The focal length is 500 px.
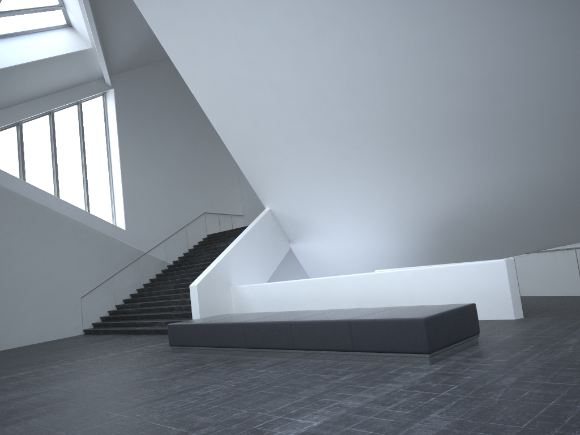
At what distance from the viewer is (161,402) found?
5.77 metres

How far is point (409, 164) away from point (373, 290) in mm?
3302

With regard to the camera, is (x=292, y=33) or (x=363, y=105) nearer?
(x=292, y=33)

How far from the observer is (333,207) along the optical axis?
52.3ft

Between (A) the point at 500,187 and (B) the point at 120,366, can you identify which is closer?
(B) the point at 120,366

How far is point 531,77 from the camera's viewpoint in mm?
8656

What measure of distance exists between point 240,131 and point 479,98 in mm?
7484

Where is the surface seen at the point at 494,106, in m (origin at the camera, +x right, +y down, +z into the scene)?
(3.88, -2.11, 9.54)

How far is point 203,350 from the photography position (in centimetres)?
927

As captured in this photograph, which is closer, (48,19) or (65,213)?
(48,19)

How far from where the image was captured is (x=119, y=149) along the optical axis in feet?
66.7

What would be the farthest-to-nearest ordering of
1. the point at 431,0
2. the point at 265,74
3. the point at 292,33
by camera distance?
the point at 265,74, the point at 292,33, the point at 431,0

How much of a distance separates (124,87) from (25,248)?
27.4 ft

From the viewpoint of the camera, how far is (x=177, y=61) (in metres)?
13.7

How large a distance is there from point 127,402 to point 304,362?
247cm

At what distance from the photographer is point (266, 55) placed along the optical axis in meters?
11.7

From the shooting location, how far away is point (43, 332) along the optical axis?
16.2 meters

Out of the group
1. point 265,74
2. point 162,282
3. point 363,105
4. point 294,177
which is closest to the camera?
point 363,105

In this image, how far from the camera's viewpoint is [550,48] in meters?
8.05

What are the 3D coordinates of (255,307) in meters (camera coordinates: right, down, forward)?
(-0.95, 2.48, 13.90)

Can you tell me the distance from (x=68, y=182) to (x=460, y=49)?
1498cm

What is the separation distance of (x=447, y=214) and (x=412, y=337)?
757 cm

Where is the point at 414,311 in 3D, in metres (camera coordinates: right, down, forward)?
(1.73, 1.31, 6.96)
